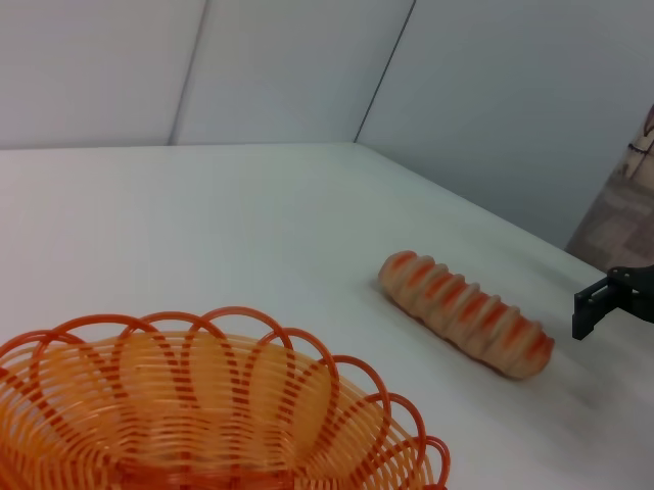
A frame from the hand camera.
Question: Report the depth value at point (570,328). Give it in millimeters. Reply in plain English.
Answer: From the lens, point (570,328) is about 579 millimetres away.

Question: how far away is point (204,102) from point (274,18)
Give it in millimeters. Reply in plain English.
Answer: The estimated distance from point (204,102) to point (274,18) is 109 millimetres.

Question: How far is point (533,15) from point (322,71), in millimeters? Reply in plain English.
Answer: The actual distance between point (533,15) and point (322,71) is close to 289 millimetres.

